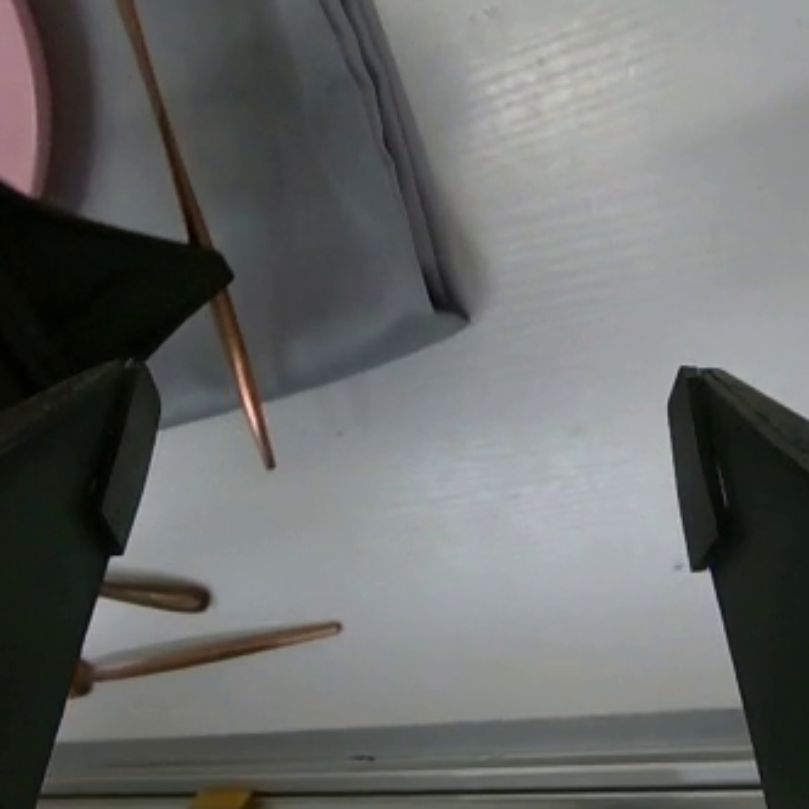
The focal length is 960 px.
(1) For someone facing the lens head-on, which arm, left or right, would have to reach across their body to touch the cloth near 264,32?
Solution: Left
(2) If the robot turned its wrist camera as little as possible so that the cloth near 264,32 just slipped out of view, would it turn left or right?
Solution: Right
